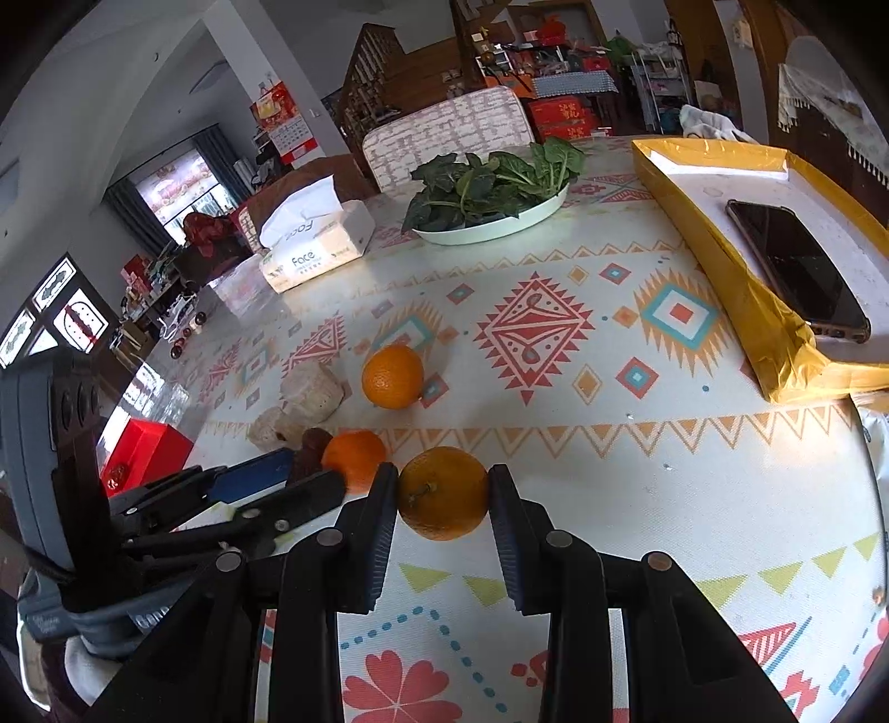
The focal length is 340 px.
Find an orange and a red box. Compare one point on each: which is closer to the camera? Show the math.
Orange: pixel (443, 485), depth ≈ 10.8 cm
Red box: pixel (159, 455), depth ≈ 24.4 cm
Compare the depths: 10.8 < 24.4
Closer: orange
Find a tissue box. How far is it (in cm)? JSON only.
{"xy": [298, 260], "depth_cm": 37.6}
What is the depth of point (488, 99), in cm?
58.5
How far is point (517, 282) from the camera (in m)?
0.232
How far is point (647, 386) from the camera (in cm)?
14.4
